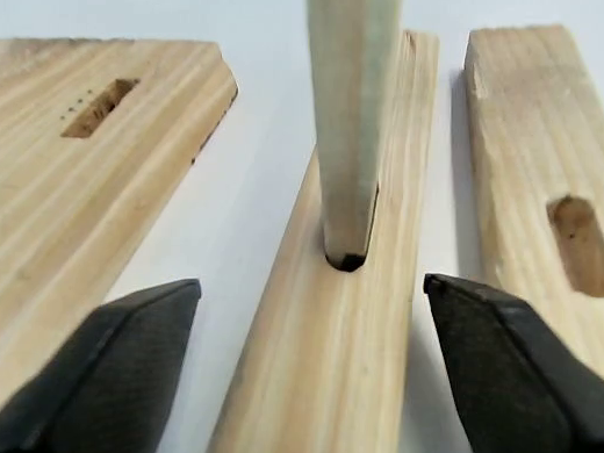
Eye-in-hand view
Prompt: Where along the depth axis is the leg at (329,381), counting from the camera? Answer in inches.
Response: 3.1

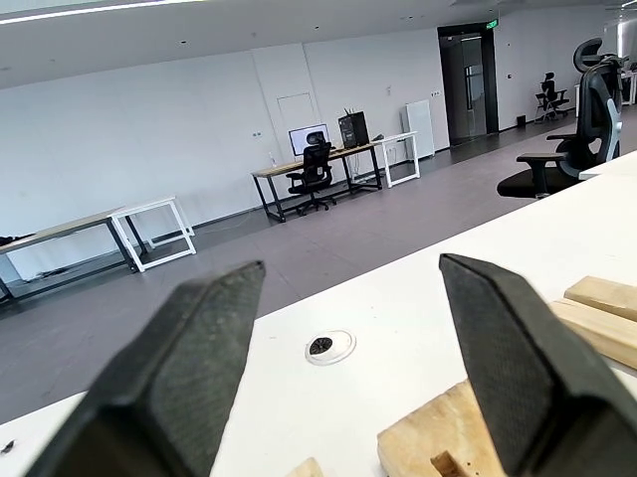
Prompt: Where along the depth axis is the surface at (370,361), counting from the camera? Answer in inches.
Response: 13.1

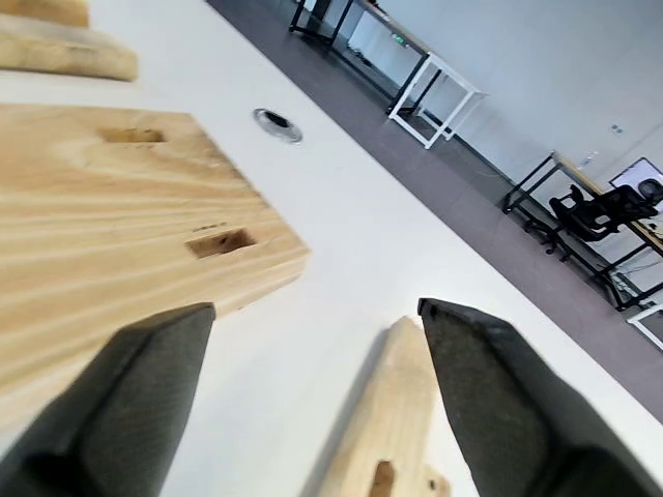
Prompt: Where along the depth axis is the loose notched leg at (383,456), counting from the camera? Answer in inches.
Response: 5.5

